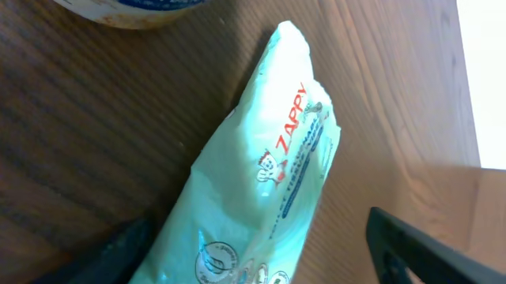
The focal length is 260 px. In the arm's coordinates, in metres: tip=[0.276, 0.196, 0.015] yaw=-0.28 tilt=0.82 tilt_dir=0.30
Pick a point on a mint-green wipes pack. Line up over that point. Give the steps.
Mint-green wipes pack: pixel (269, 173)
Where the gripper would land: (250, 234)
Gap right in the picture ≈ 0.008 m
Gap up in the picture ≈ 0.021 m
Picture right, in the arm's axes = (cos(yaw), sin(yaw)) = (cos(-0.28), sin(-0.28)) = (0.961, -0.276)
Picture up, in the arm's axes = (-sin(yaw), cos(yaw)) = (0.276, 0.961)
Move = gap right × picture right + gap up × picture up = 0.008 × (0.961, -0.276) + 0.021 × (0.276, 0.961) = (0.013, 0.018) m
Goal = tip + move = (0.276, 0.196) + (0.013, 0.018) = (0.289, 0.214) m
Length of the move = √(0.013² + 0.018²) = 0.022 m
Lined up already (within 0.02 m)? 0.022 ≥ 0.02, so no
